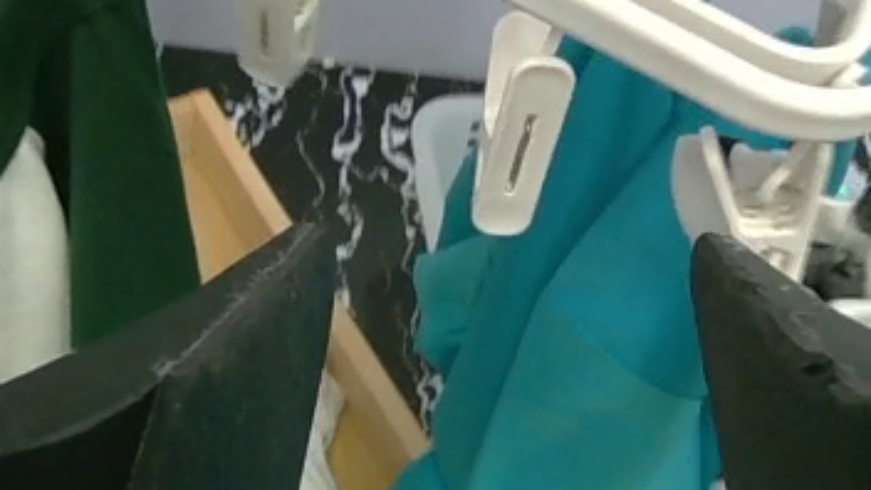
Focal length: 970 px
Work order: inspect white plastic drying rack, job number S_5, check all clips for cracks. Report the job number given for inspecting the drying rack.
The job number for inspecting the drying rack is S_5.
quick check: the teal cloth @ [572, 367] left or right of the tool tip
Right.
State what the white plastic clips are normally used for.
Holding laundry while it dries
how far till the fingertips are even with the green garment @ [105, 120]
Roughly 98 millimeters.
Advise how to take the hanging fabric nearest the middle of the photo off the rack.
Grip the fabric gently and ease it free of the white clip without yanking.
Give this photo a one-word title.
Laundry
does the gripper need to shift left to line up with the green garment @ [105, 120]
Yes.
